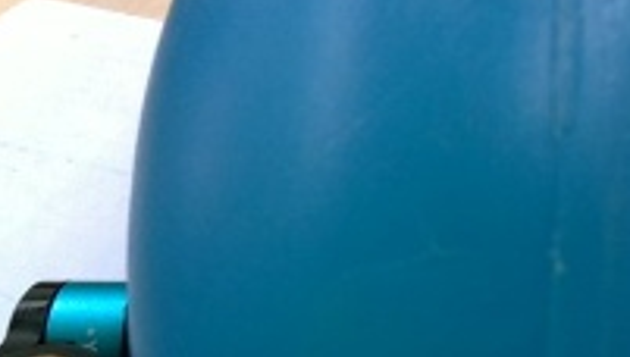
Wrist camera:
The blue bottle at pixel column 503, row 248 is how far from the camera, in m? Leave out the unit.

0.049

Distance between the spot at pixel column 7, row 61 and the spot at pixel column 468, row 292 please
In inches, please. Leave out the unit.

14.0

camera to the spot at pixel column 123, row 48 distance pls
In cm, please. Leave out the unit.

37.1

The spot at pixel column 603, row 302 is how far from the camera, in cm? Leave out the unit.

4.7

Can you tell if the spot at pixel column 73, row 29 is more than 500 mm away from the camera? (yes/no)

No

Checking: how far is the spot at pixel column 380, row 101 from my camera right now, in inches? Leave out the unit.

2.0

